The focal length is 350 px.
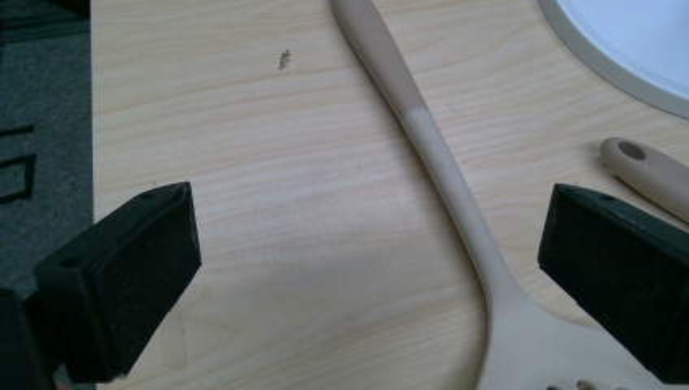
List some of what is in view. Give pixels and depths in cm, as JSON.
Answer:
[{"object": "skimmer handle", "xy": [439, 153], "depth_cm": 17.0}]

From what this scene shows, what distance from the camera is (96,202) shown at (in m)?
0.172

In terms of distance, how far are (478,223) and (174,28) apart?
8.26 inches

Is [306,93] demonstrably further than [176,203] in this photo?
Yes

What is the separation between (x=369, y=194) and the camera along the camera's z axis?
0.179 m

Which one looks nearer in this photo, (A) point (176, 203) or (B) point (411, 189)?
(A) point (176, 203)

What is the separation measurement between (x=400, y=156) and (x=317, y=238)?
0.062 m

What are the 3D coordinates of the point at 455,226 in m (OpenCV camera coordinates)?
(0.056, 0.016, 0.175)

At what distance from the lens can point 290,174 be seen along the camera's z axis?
0.596ft

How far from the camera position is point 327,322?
0.155 m

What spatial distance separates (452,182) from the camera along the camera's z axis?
0.165 metres

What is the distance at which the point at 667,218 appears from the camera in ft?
0.592

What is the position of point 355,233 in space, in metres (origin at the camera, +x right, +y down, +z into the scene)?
(0.006, 0.019, 0.171)

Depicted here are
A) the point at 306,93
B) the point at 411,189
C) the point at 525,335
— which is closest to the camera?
the point at 525,335

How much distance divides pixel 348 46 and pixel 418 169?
9.2 centimetres

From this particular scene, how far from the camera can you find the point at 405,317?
0.157m

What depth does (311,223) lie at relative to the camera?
0.564ft

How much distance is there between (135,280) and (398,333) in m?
0.117
